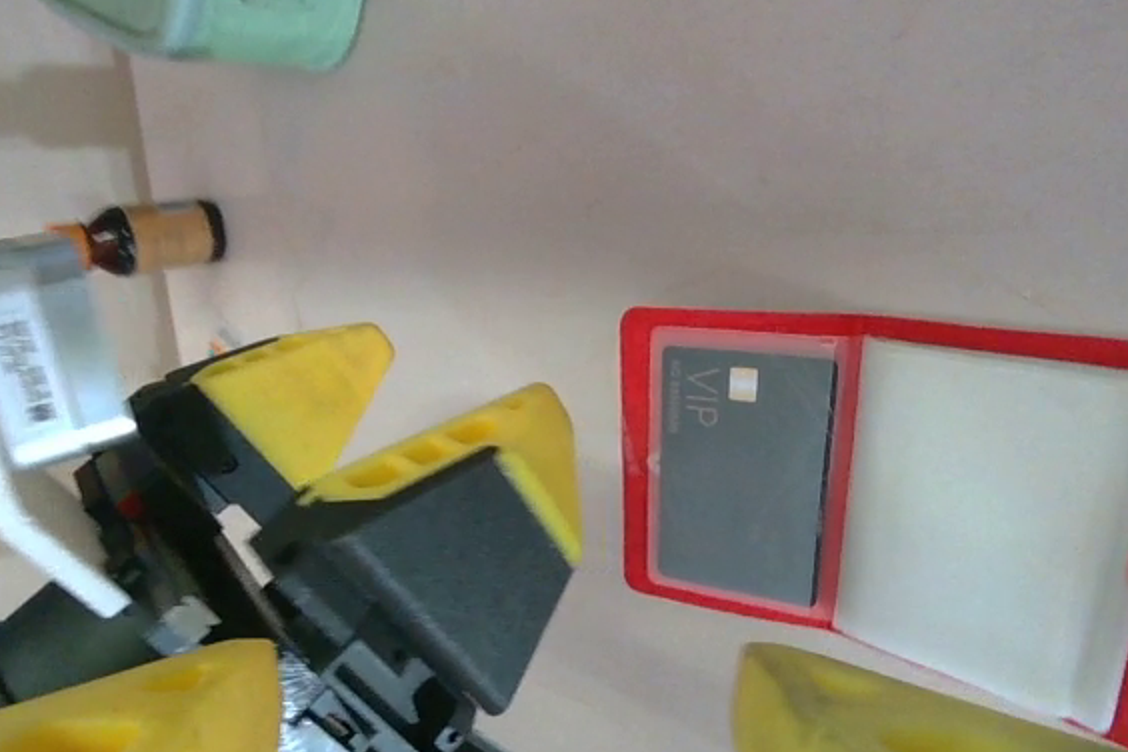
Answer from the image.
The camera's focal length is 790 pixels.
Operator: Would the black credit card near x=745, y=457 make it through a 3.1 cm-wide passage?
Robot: No.
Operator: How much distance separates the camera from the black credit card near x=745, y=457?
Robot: 25.2 cm.
